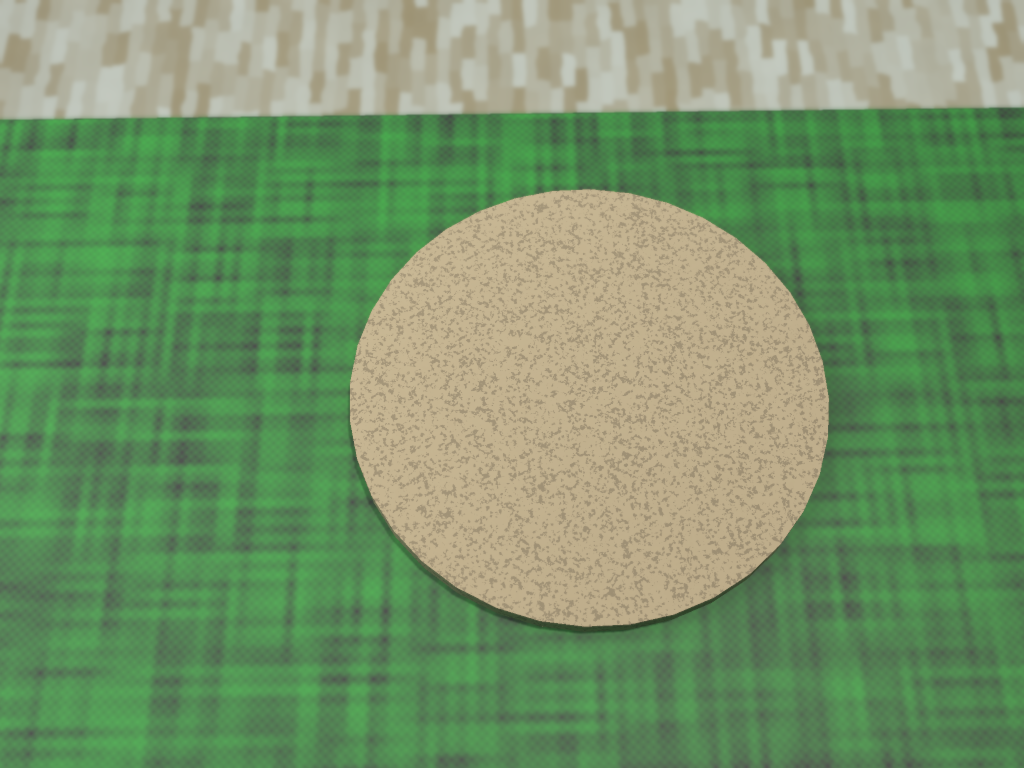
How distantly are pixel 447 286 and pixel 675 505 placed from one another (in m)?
0.065

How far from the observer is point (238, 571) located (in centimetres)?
23.4

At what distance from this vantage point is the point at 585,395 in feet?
0.803

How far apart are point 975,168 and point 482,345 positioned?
0.383 ft

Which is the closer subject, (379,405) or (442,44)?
(379,405)

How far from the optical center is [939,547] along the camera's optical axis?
9.27 inches

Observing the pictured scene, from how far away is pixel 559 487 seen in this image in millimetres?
237

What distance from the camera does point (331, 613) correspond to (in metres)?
0.231

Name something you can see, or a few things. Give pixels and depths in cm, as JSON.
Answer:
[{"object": "coaster", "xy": [588, 410], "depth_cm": 24.3}]

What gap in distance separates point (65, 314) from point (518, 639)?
116 mm

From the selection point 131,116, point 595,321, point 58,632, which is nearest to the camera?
point 58,632

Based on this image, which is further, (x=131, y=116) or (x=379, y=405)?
(x=131, y=116)

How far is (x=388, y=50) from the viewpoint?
1.209 meters

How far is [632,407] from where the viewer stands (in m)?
0.244

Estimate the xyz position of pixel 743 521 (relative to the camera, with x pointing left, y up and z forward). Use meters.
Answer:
(-0.044, -0.026, 0.234)

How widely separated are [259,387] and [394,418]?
3.0cm

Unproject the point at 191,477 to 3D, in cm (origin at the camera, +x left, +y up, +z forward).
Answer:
(6.3, -1.8, 24.2)

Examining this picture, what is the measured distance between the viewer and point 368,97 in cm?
118.5
